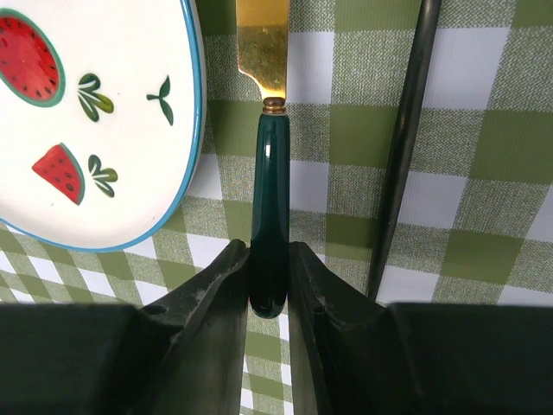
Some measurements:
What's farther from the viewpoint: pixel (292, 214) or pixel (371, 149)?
pixel (292, 214)

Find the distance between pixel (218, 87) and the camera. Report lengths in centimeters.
13.3 centimeters

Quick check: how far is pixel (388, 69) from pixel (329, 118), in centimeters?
2.5 centimeters

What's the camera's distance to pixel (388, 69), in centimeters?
11.1 centimeters

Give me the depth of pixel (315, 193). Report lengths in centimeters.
14.4 centimeters

